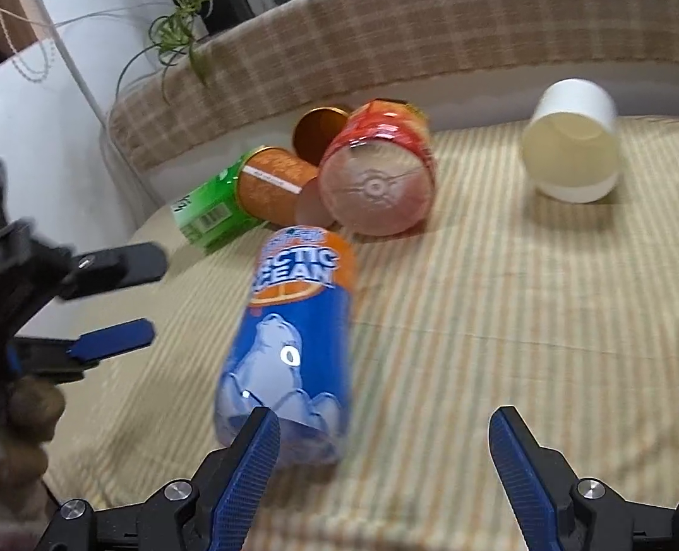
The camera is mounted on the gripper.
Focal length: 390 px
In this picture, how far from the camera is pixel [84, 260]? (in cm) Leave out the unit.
12.9
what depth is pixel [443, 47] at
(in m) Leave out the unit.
0.339
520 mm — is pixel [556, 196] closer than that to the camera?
Yes
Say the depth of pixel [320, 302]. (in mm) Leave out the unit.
189
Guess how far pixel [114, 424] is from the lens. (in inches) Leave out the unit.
10.3
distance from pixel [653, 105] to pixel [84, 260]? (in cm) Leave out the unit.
49.0
